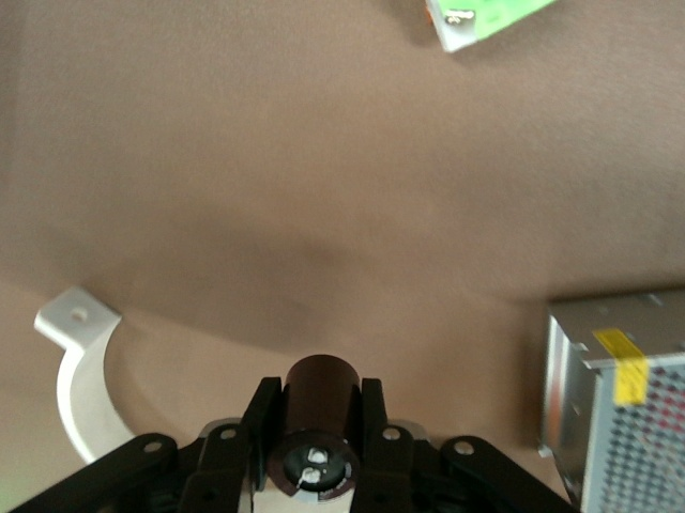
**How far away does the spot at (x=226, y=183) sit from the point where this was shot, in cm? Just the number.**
15.9

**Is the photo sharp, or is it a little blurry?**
It is a little blurry and soft overall.

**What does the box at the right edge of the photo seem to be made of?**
It seems to be made of silvery metal, with a perforated panel.

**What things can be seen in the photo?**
A dark cylinder in black gripper jaws, a curved white bracket, a metal box, part of a green object, and a brown surface.

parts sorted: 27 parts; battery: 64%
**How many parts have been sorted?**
27 parts

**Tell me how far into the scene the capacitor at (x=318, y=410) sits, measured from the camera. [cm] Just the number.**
13.0

